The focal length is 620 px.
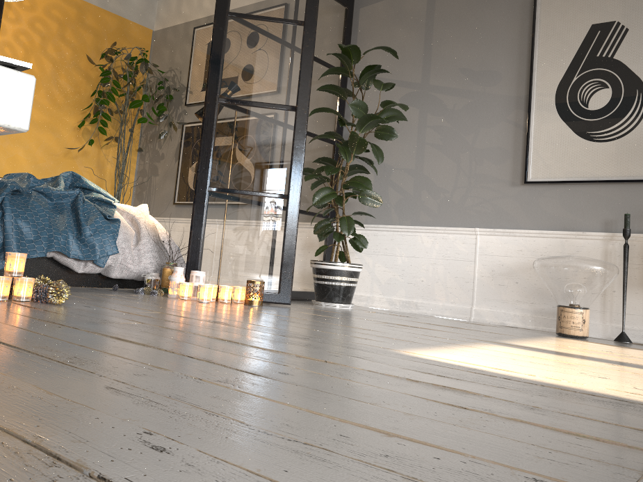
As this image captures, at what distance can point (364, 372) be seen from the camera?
157 cm

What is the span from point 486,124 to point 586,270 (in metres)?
1.29

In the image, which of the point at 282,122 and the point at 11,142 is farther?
the point at 11,142

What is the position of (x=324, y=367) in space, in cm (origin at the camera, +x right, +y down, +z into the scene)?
(1, 32, 159)

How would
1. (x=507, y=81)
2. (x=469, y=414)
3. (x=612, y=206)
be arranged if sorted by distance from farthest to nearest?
(x=507, y=81) → (x=612, y=206) → (x=469, y=414)

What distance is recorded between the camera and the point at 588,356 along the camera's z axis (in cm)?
248

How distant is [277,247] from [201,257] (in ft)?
1.50

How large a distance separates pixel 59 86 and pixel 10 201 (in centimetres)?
283

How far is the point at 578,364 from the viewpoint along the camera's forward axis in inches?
86.5

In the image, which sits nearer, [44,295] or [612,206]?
[44,295]

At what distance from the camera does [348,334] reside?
2436 millimetres

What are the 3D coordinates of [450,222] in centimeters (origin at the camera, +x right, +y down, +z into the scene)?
(87, -12, 417)

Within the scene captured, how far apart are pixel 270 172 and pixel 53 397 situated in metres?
2.81

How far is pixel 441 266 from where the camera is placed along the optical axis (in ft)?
13.7

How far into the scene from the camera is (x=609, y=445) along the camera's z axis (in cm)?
108

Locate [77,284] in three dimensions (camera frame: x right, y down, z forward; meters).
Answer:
(-1.44, 0.26, 3.64)

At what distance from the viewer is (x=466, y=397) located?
137 centimetres

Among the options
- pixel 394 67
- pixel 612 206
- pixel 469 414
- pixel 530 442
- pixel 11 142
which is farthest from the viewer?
pixel 11 142

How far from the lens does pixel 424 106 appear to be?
4370mm

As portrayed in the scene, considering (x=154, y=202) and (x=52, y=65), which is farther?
(x=154, y=202)

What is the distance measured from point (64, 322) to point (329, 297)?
2231mm

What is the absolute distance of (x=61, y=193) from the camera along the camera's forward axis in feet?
11.9

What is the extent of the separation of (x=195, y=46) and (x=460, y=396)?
5.37m
